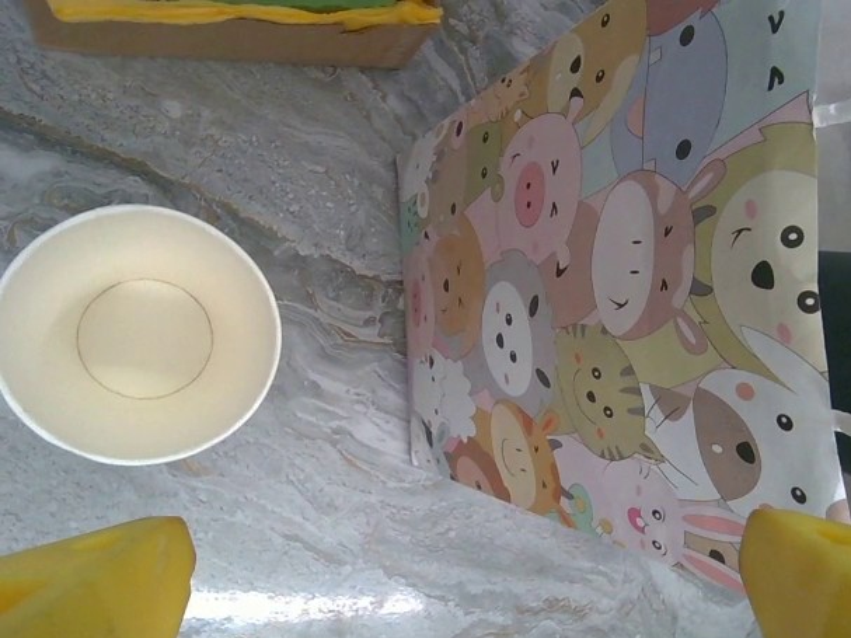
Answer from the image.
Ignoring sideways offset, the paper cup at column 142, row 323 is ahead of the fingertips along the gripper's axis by 18.1 centimetres.
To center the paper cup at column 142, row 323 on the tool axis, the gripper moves 16.2 centimetres to the left and 4.1 centimetres down.
